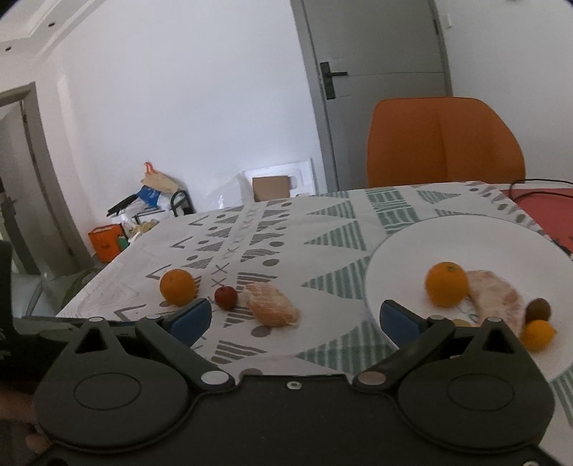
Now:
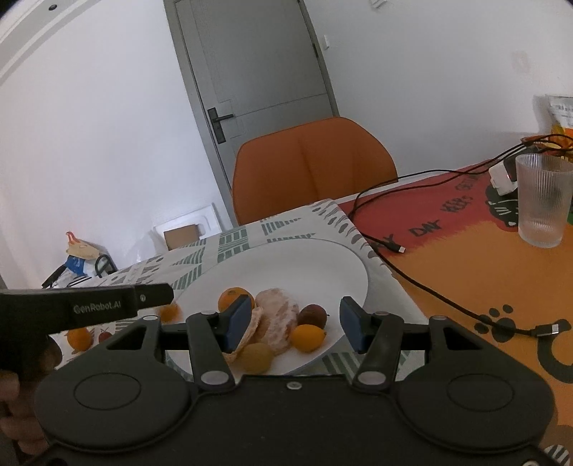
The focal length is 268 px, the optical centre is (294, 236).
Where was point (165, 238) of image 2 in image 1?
[253, 184]
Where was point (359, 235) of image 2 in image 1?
[542, 230]
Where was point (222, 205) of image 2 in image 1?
[320, 162]
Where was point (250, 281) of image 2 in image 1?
[447, 255]
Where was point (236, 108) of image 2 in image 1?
[350, 67]
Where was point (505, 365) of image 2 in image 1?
on the gripper
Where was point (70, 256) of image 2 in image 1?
[144, 187]
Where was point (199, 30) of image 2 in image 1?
out of view
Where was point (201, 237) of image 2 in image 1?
[292, 190]
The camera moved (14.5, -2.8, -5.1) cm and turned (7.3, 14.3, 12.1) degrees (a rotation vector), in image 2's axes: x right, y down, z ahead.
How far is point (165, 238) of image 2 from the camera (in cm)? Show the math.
In image 1: (253, 184)
Lens distortion: too large to triangulate
Depth ~ 166.2 cm
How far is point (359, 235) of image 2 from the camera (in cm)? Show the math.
In image 1: (542, 230)
Lens distortion: too large to triangulate
Depth ~ 33.4 cm
